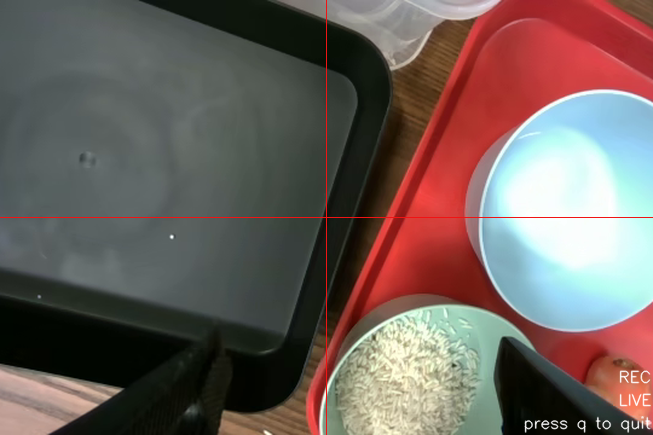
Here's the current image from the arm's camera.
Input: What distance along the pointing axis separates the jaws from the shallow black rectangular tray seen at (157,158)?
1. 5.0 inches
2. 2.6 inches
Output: 1. 5.0 inches
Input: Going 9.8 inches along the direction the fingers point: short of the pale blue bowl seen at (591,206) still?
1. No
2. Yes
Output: 1. No
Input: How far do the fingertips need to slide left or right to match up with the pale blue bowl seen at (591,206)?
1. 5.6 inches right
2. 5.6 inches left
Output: 1. 5.6 inches right
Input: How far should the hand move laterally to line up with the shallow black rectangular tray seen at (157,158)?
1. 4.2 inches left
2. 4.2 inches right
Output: 1. 4.2 inches left
